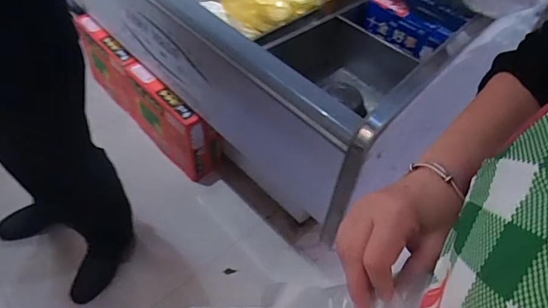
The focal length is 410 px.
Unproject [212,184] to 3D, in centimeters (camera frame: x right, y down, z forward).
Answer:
(-23.5, 11.7, 159.6)

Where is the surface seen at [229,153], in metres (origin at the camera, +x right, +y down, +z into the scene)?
(-0.159, -0.003, 1.478)

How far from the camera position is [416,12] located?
4.079 ft

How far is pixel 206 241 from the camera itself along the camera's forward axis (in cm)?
143.7

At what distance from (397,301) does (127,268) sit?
1.209 meters

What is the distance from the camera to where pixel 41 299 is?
4.181 ft

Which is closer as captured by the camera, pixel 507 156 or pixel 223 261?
pixel 507 156

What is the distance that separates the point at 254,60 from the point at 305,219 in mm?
670

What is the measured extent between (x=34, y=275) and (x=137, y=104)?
0.692 metres

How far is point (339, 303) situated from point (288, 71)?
0.681 m

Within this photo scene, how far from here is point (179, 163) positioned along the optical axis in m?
1.625

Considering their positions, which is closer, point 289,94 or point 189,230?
point 289,94

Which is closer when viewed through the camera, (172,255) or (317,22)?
(317,22)

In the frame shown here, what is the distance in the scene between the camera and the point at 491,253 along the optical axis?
213 millimetres

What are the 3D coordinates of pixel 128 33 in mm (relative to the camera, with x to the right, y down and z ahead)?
(-549, -455, 1543)

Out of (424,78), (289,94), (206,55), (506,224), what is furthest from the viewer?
(206,55)

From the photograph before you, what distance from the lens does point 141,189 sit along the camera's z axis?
1462mm

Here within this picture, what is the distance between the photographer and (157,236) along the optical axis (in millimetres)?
1419

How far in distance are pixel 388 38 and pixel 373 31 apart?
53mm

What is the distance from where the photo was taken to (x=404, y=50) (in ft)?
4.145

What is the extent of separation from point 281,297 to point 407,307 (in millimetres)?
1116

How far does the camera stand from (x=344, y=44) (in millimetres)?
1259

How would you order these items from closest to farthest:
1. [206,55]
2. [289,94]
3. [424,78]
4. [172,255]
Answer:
[424,78], [289,94], [206,55], [172,255]
